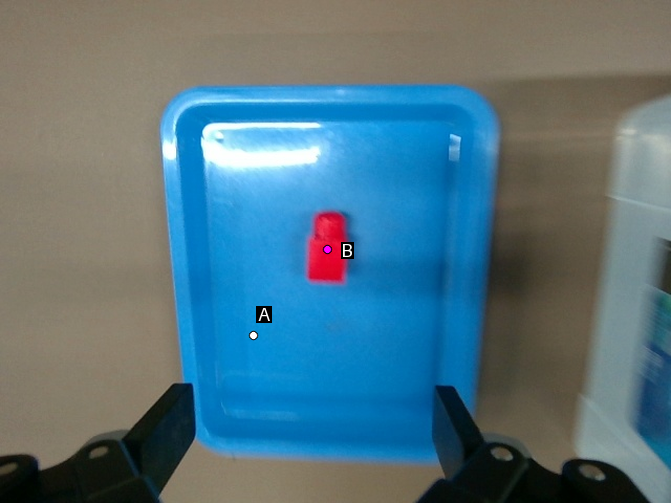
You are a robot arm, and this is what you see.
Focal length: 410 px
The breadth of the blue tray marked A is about 267 millimeters.
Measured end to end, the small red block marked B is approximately 62 millimeters.
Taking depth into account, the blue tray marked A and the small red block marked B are 124 millimeters apart.
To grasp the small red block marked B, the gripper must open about 34 millimeters.
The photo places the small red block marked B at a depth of 333 millimeters.
